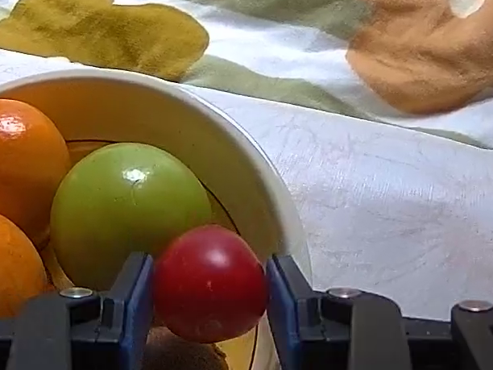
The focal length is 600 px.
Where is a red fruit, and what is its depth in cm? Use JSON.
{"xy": [211, 284], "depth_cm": 13.1}
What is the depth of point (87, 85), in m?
0.248
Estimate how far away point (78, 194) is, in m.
0.195
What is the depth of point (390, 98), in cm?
47.0
